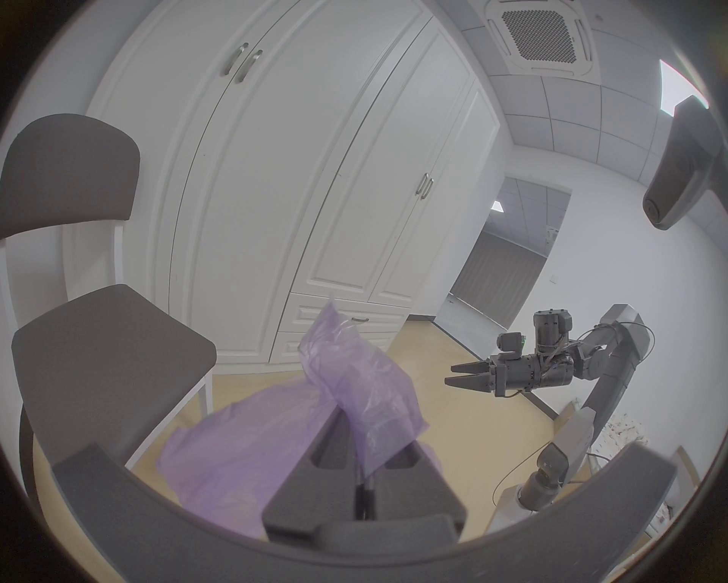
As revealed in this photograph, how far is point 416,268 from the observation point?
105.2 cm

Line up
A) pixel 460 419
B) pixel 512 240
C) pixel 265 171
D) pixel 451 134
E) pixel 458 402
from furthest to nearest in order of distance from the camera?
pixel 512 240 → pixel 458 402 → pixel 460 419 → pixel 451 134 → pixel 265 171

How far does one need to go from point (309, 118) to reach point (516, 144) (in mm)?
3217

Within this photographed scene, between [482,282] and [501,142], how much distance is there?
14.209ft

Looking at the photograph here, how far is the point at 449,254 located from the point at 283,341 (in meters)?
2.087

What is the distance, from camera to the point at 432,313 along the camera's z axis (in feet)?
8.824

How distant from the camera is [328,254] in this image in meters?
0.711

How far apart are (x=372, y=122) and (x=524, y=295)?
22.274 feet

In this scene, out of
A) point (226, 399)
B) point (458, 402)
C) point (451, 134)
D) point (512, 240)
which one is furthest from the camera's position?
point (512, 240)

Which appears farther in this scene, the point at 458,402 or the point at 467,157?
the point at 458,402

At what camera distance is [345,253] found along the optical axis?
0.750 m

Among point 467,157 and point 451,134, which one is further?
point 467,157

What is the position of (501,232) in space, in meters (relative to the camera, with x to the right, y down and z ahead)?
(4.415, -1.897, 5.336)

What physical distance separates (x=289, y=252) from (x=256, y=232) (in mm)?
129

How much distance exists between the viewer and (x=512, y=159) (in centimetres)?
201.0

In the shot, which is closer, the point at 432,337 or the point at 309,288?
the point at 309,288

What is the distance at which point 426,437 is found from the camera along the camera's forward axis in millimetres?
855

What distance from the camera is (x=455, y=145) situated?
0.760 meters

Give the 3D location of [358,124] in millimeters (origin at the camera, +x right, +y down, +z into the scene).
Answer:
(-17, -538, 513)

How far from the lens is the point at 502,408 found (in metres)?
1.343

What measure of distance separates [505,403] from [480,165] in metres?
1.963

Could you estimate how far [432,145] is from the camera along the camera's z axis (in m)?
0.701

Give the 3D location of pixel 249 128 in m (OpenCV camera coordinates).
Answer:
(-0.295, -0.424, 0.371)
